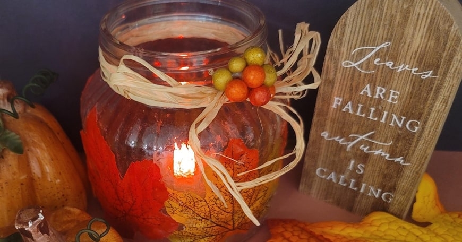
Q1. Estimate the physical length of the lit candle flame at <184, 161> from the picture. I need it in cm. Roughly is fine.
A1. About 2 cm

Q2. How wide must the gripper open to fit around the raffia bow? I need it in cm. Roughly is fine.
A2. About 12 cm

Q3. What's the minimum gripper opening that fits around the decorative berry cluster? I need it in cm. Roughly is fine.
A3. About 4 cm

